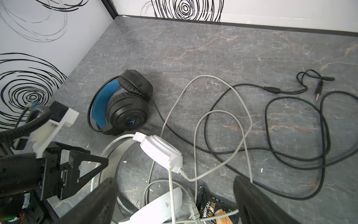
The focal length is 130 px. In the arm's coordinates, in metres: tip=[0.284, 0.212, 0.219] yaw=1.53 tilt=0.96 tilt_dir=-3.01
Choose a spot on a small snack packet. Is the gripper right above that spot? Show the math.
Small snack packet: at (209, 207)
Spot straight below the gripper: (195, 180)
Error right in the picture ≈ 0.022 m
Error up in the picture ≈ -0.043 m
Picture right, in the arm's axes = (cos(yaw), sin(yaw)) = (cos(1.53), sin(1.53)) = (0.041, 0.999)
Picture up, in the arm's axes = (-sin(yaw), cos(yaw)) = (-0.999, 0.041)
Move = error right × picture right + error up × picture up = 0.022 × (0.041, 0.999) + (-0.043) × (-0.999, 0.041) = (0.044, 0.020) m
Goal = tip + move = (0.284, 0.212) + (0.044, 0.020) = (0.328, 0.232) m
Length of the move = √(0.044² + 0.020²) = 0.048 m
Lined up (within 0.02 m)? 0.048 ≥ 0.02, so no
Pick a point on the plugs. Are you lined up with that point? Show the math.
Plugs: at (318, 90)
Spot straight below the gripper: (195, 180)
Error right in the picture ≈ 0.287 m
Error up in the picture ≈ 0.166 m
Picture right, in the arm's axes = (cos(yaw), sin(yaw)) = (cos(1.53), sin(1.53)) = (0.041, 0.999)
Picture up, in the arm's axes = (-sin(yaw), cos(yaw)) = (-0.999, 0.041)
Move = error right × picture right + error up × picture up = 0.287 × (0.041, 0.999) + 0.166 × (-0.999, 0.041) = (-0.154, 0.294) m
Goal = tip + move = (0.284, 0.212) + (-0.154, 0.294) = (0.130, 0.506) m
Length of the move = √((-0.154)² + 0.294²) = 0.332 m
Lined up (within 0.02 m)? 0.332 ≥ 0.02, so no
